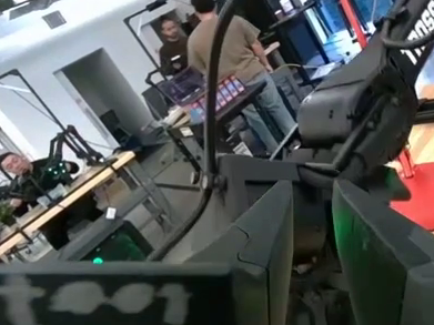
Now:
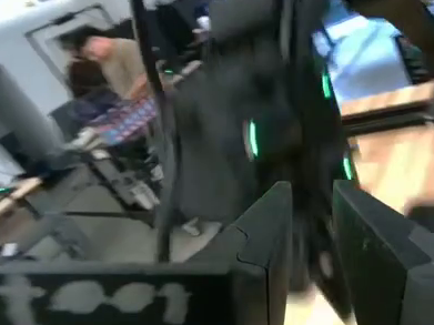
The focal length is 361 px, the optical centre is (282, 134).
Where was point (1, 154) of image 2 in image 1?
[103, 129]
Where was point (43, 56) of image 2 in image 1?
[139, 40]
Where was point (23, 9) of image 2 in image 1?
out of view
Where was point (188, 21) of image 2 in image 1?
[270, 3]
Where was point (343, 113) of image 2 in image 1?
out of view
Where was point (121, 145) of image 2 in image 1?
[205, 124]
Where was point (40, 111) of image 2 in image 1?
[135, 91]
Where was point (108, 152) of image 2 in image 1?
[191, 130]
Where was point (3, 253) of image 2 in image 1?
[106, 216]
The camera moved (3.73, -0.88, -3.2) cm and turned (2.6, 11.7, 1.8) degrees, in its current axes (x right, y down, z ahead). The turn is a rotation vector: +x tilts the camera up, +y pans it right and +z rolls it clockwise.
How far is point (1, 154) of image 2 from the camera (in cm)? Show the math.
In image 1: (103, 129)
Lens distortion: small
Corrected for the turn = (103, 129) rotated by (-2.6, -11.7, -1.8) degrees = (-1, 154)
Parallax in x = -1 - 1 = -2 px, too small to triangulate
Depth ≈ 425.1 cm
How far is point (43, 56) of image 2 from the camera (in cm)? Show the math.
In image 1: (139, 40)
Lens distortion: small
Corrected for the turn = (139, 40) rotated by (-2.6, -11.7, -1.8) degrees = (44, 54)
Parallax in y = 54 - 56 = -2 px, too small to triangulate
Depth ≈ 428.0 cm
